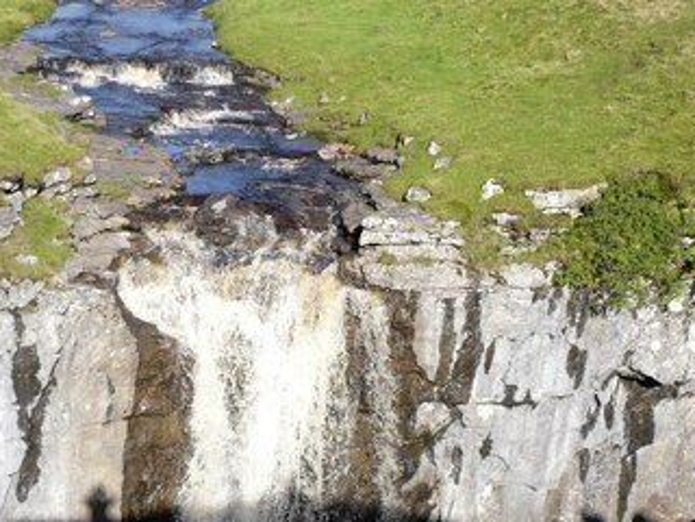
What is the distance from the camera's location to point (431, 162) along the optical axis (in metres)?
28.0

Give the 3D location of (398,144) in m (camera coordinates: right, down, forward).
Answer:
(1.37, -3.14, 29.68)

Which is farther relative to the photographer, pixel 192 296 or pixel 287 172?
pixel 287 172

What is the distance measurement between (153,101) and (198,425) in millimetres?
12700

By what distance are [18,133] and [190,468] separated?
9.09 metres

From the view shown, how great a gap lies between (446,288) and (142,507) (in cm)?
788

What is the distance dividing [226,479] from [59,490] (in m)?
3.54

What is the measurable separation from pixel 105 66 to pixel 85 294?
1519 cm

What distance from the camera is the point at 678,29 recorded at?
33.9 m

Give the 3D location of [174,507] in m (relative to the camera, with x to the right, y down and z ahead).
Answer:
(-3.69, 5.25, 23.58)

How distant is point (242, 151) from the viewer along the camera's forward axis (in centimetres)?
2923

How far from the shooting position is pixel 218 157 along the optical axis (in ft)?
93.4

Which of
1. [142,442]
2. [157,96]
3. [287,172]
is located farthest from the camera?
[157,96]

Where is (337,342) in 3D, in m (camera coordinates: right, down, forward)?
(-0.22, 1.71, 23.36)

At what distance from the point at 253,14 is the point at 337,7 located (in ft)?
10.8

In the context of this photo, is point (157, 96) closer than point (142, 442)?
No

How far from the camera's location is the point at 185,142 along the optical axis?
29.5 meters

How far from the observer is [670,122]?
1102 inches

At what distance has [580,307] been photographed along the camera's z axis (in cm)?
2342

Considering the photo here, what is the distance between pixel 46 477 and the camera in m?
22.0

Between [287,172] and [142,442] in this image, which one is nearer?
[142,442]

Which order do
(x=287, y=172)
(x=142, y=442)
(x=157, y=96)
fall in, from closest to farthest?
(x=142, y=442) < (x=287, y=172) < (x=157, y=96)

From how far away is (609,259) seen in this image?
23.5 m
